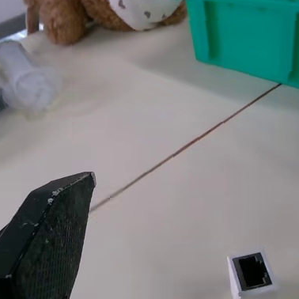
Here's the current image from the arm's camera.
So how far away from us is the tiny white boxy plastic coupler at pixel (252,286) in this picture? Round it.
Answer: It's roughly 13 centimeters from the lens.
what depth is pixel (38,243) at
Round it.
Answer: Approximately 6 centimeters.
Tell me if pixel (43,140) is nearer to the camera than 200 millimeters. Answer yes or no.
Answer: No
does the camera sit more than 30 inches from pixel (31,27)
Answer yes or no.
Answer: No
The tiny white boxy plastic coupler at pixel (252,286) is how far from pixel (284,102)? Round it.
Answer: My estimate is 18 centimeters.
